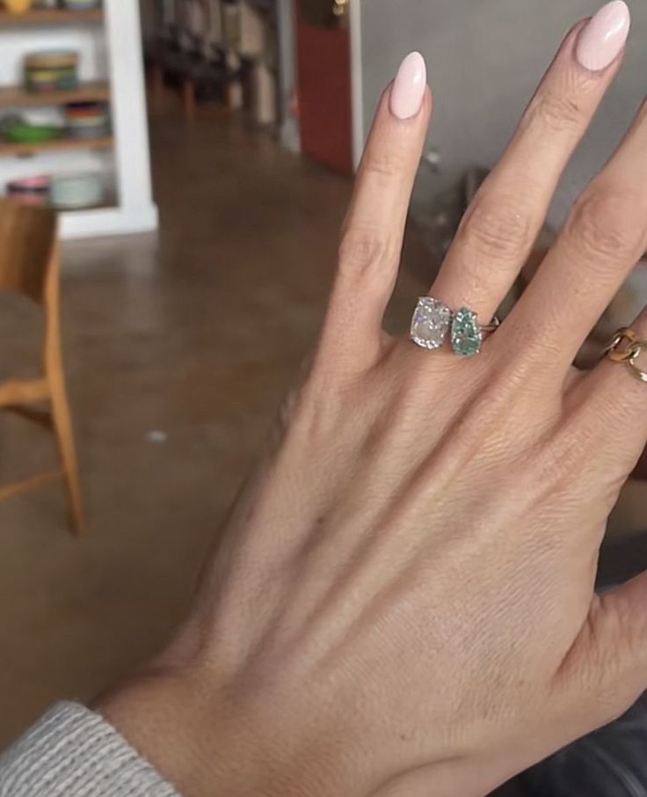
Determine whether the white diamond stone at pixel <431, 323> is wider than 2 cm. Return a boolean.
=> False
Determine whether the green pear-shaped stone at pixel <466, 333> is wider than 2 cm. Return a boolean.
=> False
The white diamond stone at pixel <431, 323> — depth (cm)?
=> 43.0 cm
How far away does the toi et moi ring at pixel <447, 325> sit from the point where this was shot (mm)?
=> 428 mm
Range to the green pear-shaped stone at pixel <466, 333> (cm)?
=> 42.6 cm
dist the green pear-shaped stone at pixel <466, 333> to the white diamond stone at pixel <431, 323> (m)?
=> 0.010 m
